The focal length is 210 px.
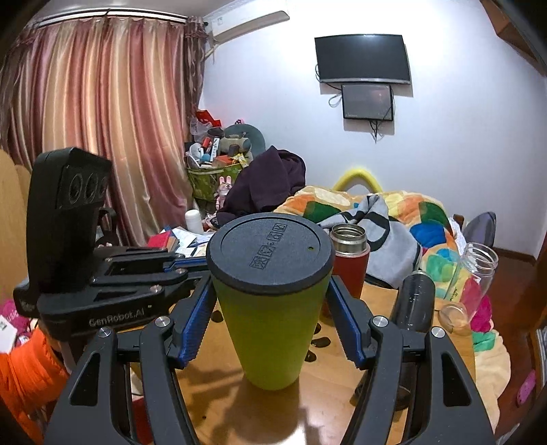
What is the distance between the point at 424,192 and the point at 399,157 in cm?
36.1

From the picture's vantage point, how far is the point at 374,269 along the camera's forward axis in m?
0.433

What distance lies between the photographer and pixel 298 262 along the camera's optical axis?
0.092 m

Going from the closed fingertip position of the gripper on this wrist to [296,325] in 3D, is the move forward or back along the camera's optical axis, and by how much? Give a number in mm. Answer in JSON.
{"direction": "back", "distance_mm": 31}

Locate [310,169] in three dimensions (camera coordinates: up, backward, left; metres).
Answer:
(0.526, -1.846, -0.378)

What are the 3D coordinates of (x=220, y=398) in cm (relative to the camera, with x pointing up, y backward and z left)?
(-18.3, -16.7, 5.2)

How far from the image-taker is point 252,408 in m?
0.157

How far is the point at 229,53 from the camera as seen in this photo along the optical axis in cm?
167.0

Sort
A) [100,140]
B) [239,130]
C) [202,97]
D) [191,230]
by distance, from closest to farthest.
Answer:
[191,230], [100,140], [239,130], [202,97]

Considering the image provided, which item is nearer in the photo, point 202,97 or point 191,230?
point 191,230

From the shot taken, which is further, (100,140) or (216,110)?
(216,110)

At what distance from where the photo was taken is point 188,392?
0.559 ft

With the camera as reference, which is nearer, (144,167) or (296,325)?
(296,325)

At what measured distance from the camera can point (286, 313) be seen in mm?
90

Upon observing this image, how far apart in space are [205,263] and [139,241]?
6.079 feet

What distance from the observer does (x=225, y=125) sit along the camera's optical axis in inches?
81.94

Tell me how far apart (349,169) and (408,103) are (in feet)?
2.578

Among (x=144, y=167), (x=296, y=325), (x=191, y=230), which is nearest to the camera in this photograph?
(x=296, y=325)

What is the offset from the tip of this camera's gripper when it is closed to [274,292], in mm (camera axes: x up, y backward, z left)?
(10, 47, -1)

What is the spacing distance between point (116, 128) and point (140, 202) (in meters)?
0.693

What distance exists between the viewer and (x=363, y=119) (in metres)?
1.409

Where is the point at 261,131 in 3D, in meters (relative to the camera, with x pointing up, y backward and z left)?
(0.934, -1.921, 0.077)

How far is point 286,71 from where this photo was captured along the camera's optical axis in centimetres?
152.2

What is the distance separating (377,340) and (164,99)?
2.260 metres

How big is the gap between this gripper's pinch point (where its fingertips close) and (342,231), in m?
0.156

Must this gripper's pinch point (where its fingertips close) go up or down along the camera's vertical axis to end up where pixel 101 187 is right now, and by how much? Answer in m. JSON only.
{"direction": "up", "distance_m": 0.069}

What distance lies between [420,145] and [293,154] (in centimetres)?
107.3
